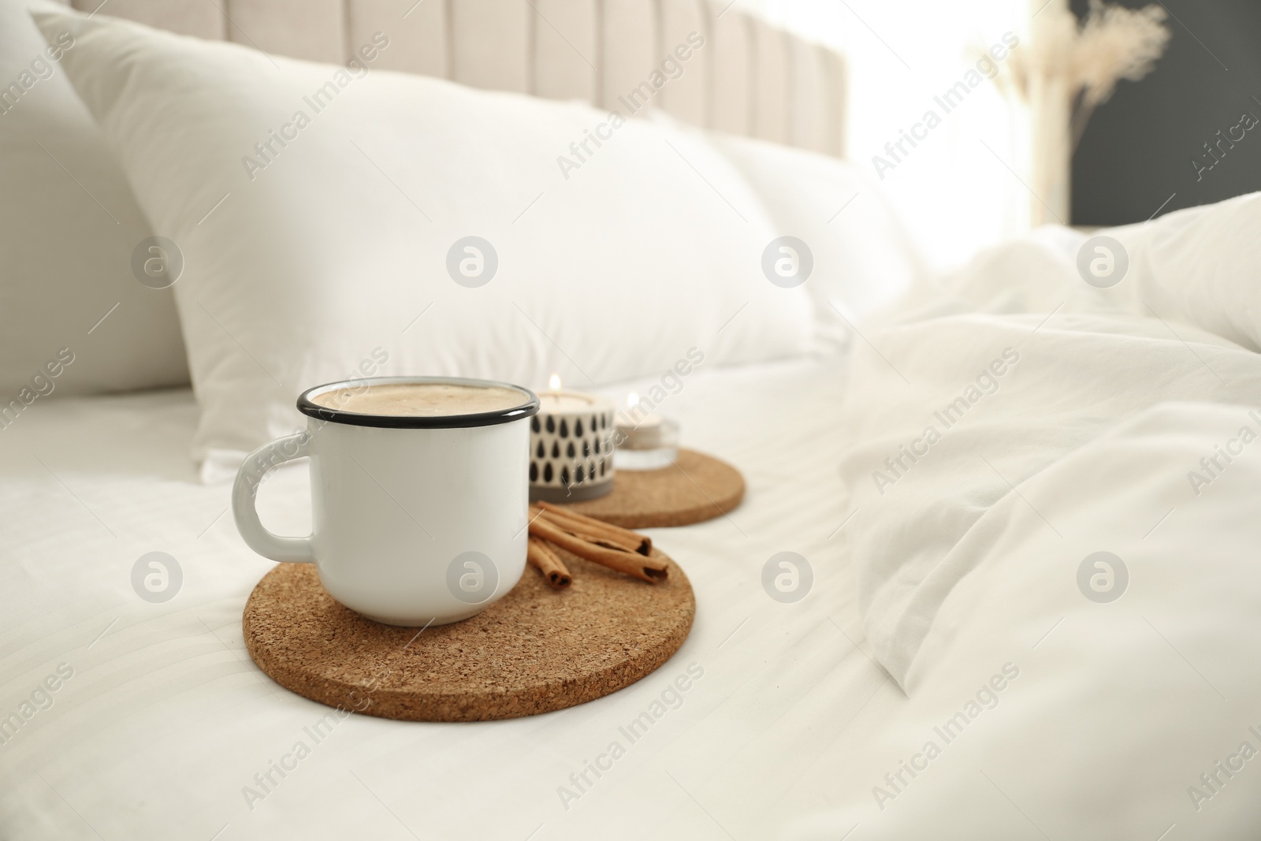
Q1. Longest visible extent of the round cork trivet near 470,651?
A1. ~15.3 centimeters.

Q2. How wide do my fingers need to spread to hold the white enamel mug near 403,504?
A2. ~8.8 centimeters.

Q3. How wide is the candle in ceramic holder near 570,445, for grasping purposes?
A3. ~5.8 centimeters.

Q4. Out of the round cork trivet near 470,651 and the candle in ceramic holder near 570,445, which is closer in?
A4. The round cork trivet.

